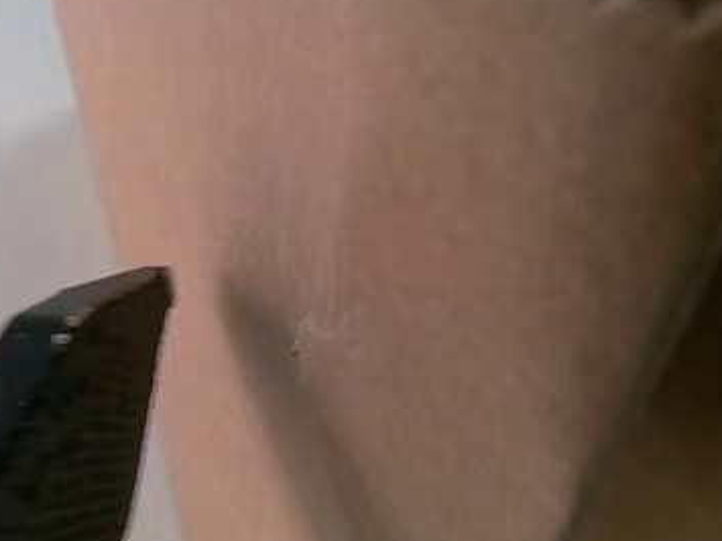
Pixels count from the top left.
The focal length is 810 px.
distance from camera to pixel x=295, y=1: 6 centimeters.
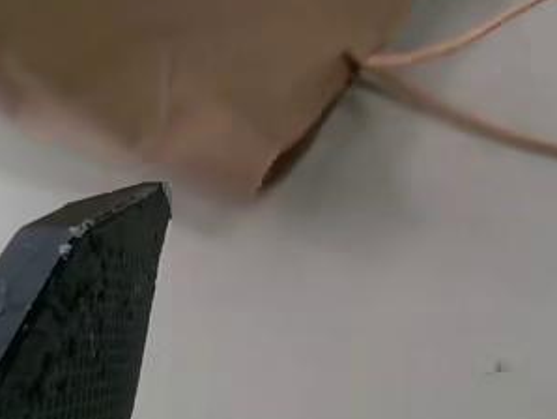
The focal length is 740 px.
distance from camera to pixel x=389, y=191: 20 centimeters.
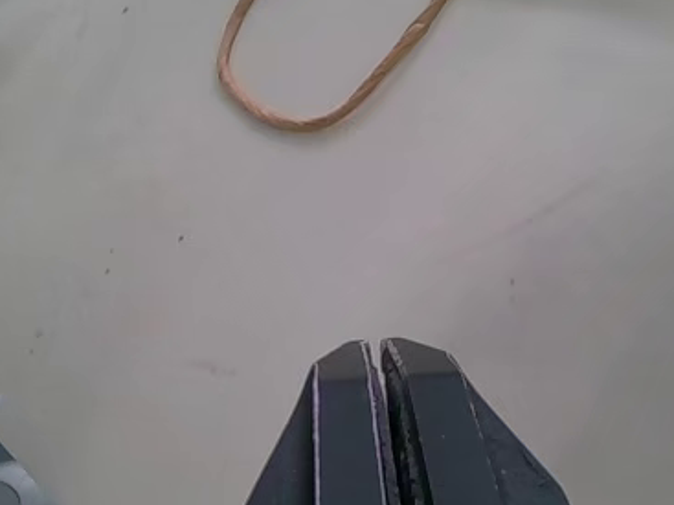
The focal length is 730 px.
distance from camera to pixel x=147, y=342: 20 centimeters.
